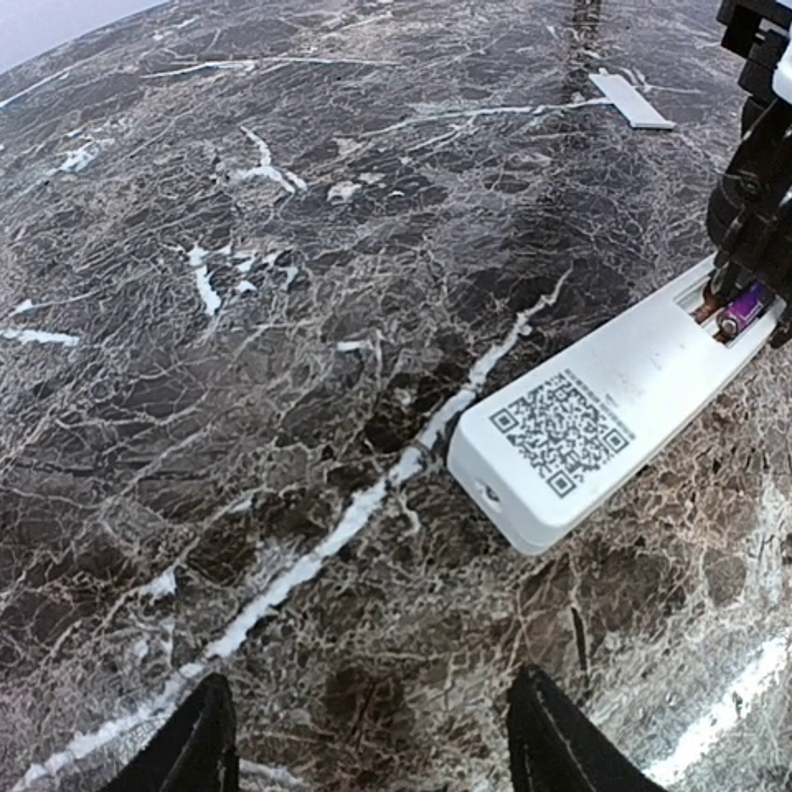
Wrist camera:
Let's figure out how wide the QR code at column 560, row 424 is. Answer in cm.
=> approximately 2.6cm
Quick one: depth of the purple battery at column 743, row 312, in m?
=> approximately 0.156m
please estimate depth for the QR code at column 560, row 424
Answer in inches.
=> approximately 5.2in
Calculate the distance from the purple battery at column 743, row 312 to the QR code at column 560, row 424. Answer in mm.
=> approximately 87mm
